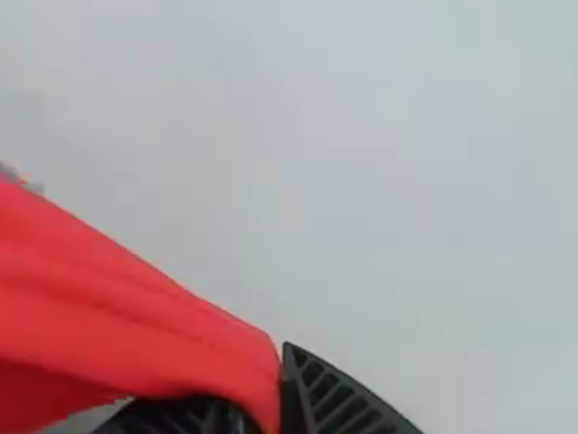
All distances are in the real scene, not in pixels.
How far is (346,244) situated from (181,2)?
0.232 meters

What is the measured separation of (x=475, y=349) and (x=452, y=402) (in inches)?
2.78

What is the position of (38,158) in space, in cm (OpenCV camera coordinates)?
(-19.4, -4.6, 52.7)

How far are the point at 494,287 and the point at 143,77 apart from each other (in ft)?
1.046

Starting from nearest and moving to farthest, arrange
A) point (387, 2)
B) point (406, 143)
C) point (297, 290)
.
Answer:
1. point (387, 2)
2. point (406, 143)
3. point (297, 290)

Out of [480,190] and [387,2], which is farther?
[480,190]

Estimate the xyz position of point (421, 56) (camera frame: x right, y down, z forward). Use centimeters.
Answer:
(8.8, -10.6, 43.9)

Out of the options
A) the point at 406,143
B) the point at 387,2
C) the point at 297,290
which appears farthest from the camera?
the point at 297,290

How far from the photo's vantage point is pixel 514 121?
45.2 cm

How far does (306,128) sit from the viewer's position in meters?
0.488

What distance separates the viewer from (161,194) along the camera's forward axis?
1.777ft

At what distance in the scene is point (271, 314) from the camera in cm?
61.9

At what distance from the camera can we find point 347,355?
2.052 feet

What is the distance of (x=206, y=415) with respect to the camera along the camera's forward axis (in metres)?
0.112

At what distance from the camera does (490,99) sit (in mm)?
447

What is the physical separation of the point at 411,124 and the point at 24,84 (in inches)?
10.96

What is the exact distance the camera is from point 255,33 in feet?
1.458

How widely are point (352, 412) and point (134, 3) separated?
0.391m

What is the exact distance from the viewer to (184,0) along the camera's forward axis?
1.431 feet

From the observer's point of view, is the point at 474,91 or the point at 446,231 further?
the point at 446,231

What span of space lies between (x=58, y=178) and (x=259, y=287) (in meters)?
0.193

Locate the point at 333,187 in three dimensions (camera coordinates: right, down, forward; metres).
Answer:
(0.035, -0.023, 0.519)
